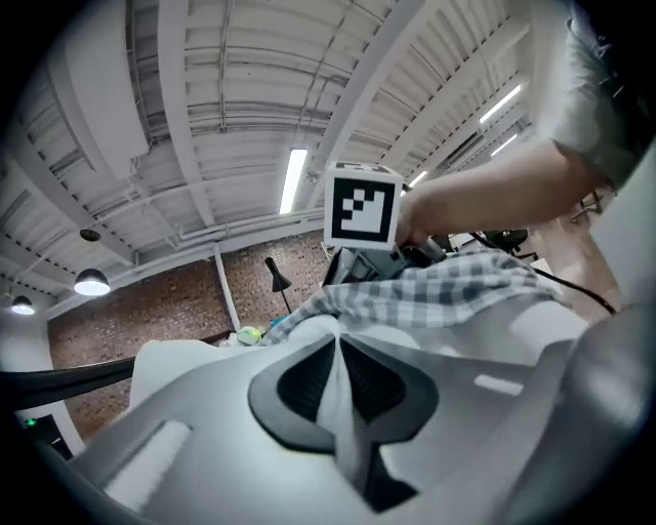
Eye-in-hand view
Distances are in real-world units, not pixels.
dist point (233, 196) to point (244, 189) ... 0.24 metres
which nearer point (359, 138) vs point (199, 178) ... point (199, 178)
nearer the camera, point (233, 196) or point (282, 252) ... point (233, 196)
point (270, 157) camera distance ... 1.95 metres
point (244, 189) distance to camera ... 2.26 metres
